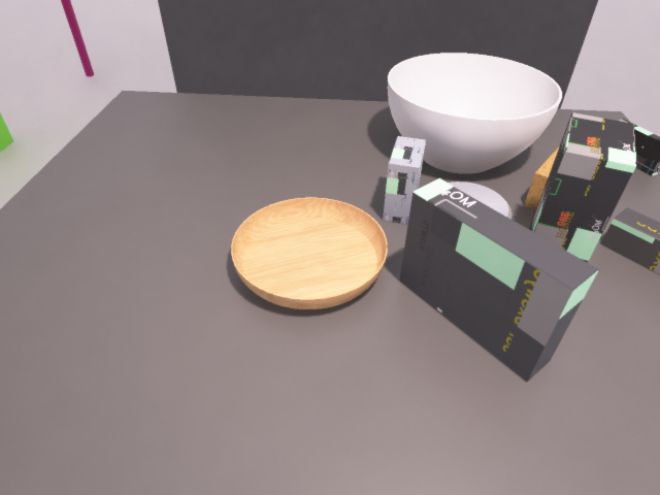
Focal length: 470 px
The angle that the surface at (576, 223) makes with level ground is 90°.
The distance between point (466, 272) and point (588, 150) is 126 mm.
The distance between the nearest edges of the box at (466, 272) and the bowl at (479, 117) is 129 mm.
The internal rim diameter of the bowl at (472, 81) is 189 mm.
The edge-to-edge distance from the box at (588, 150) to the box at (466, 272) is 59 mm.
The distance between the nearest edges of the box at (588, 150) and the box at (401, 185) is 112 mm.
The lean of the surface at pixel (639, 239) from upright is 0°.
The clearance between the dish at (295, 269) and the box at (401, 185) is 28 mm.
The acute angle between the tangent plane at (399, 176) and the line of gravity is 0°.
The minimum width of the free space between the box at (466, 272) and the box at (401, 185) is 63 mm.
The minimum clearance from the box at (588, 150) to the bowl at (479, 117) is 68 mm.
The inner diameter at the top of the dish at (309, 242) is 138 mm.
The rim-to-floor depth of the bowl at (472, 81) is 90 mm.
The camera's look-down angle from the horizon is 41°.
